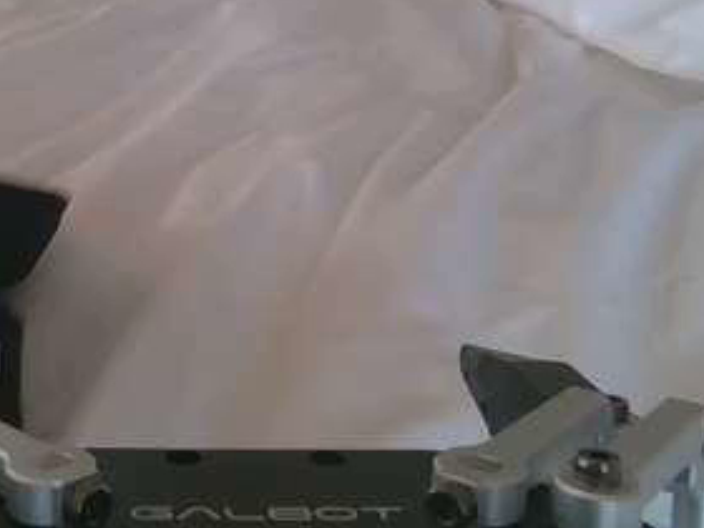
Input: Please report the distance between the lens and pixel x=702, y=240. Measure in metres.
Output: That's 0.357 metres.
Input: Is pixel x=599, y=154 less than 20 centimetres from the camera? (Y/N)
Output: N
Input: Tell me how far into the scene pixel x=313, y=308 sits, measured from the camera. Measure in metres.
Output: Somewhere near 0.330 metres.
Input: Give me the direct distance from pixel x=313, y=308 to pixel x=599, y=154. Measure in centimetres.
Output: Roughly 14.8 centimetres.
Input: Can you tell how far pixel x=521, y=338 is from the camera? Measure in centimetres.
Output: About 31.0 centimetres.
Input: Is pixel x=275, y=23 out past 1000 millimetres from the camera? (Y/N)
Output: N
